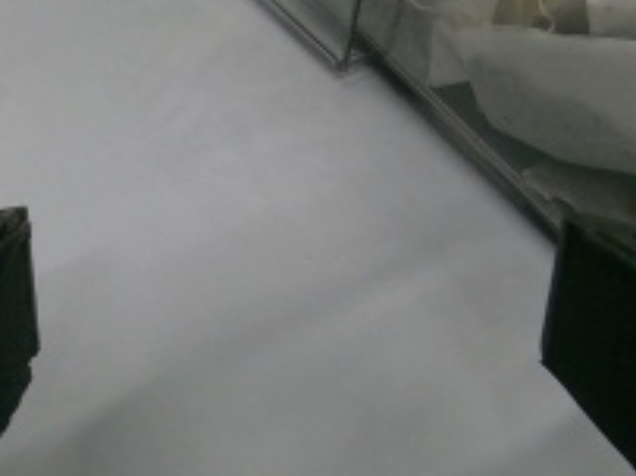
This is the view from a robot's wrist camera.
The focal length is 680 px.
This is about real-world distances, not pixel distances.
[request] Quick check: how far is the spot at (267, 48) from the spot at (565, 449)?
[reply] The straight-line distance between the spot at (267, 48) and the spot at (565, 449) is 11 cm.
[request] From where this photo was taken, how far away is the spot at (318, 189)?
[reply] The camera's distance to the spot at (318, 189) comes out to 15 cm.
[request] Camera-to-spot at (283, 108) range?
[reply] The z-distance from the camera to the spot at (283, 108) is 16 cm.
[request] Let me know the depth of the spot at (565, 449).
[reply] Along the camera's viewing axis, the spot at (565, 449) is 12 cm out.
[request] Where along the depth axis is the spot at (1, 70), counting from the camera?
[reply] The camera's distance to the spot at (1, 70) comes out to 16 cm.
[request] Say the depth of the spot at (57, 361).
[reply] The estimated depth of the spot at (57, 361) from the camera is 12 cm.
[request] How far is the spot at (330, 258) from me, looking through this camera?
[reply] The distance from the camera to the spot at (330, 258) is 14 cm.
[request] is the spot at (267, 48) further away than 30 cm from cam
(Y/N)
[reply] N
